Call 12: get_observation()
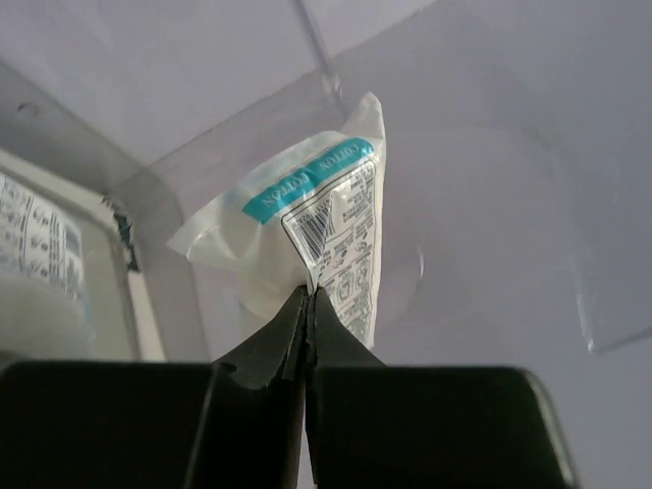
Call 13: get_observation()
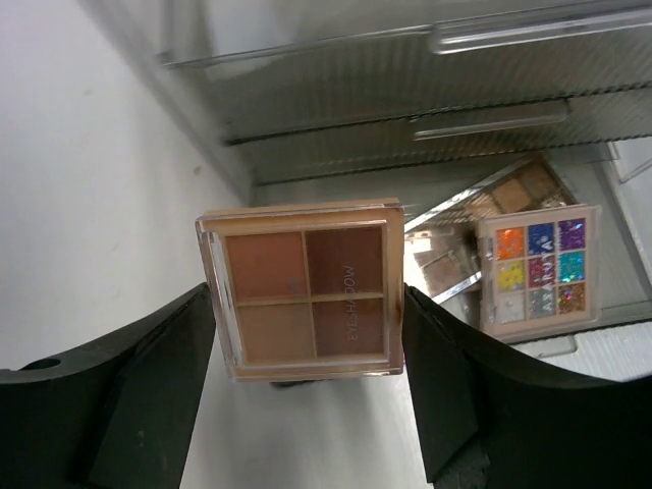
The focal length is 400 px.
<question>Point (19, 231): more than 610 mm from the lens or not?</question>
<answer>no</answer>
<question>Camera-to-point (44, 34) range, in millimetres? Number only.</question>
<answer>340</answer>
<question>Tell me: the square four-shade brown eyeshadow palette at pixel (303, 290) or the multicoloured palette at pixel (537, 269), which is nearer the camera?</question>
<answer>square four-shade brown eyeshadow palette</answer>
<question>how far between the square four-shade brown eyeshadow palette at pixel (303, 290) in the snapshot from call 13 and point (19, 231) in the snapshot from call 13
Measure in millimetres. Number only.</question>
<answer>273</answer>
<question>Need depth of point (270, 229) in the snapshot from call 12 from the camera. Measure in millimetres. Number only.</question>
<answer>134</answer>
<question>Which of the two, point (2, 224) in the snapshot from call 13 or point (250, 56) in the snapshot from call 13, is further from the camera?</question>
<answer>point (2, 224) in the snapshot from call 13</answer>
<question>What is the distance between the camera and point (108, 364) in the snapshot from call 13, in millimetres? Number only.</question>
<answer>76</answer>
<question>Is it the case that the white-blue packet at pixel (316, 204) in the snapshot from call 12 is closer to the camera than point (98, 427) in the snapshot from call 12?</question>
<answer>no</answer>
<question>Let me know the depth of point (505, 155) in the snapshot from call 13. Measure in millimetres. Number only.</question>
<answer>259</answer>
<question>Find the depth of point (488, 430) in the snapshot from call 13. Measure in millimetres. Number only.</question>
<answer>72</answer>
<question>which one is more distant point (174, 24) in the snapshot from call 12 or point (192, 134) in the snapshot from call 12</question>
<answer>point (192, 134) in the snapshot from call 12</answer>
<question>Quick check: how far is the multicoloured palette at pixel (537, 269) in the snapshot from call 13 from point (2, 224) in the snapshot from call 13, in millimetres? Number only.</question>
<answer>371</answer>
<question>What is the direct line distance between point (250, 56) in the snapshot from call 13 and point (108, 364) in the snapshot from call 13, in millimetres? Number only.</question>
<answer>103</answer>
